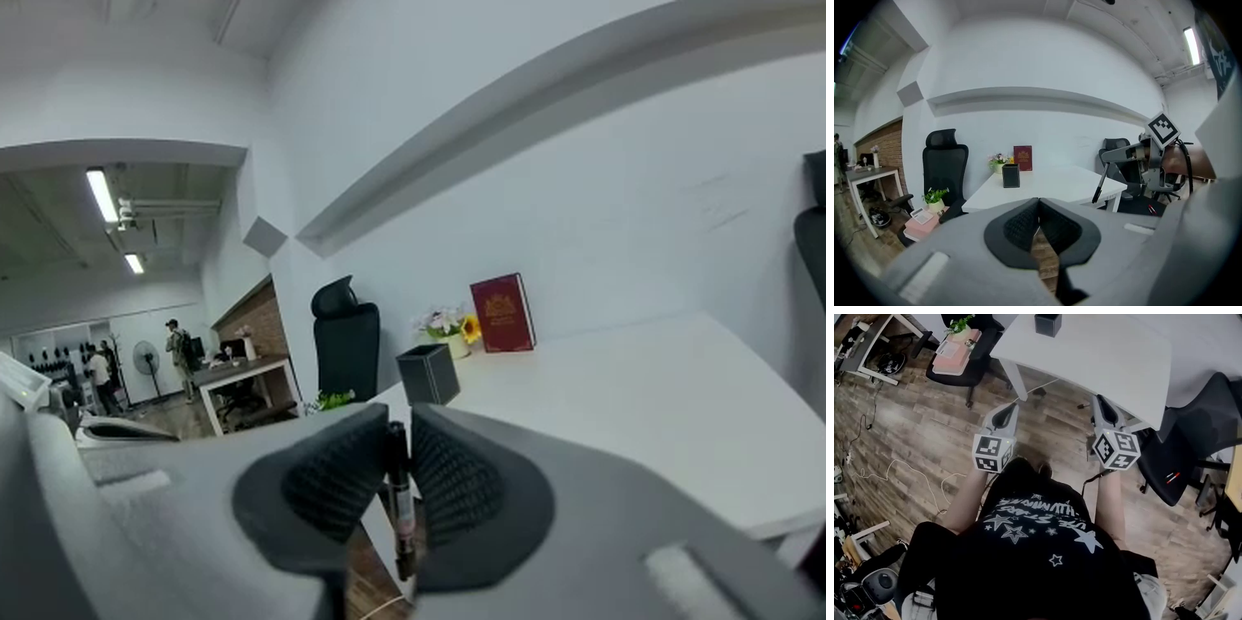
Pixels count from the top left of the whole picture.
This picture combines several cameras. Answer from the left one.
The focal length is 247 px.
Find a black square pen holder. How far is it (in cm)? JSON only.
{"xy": [427, 373], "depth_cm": 47.2}
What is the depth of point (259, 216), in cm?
122.6
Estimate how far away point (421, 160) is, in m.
0.897
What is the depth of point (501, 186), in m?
0.726
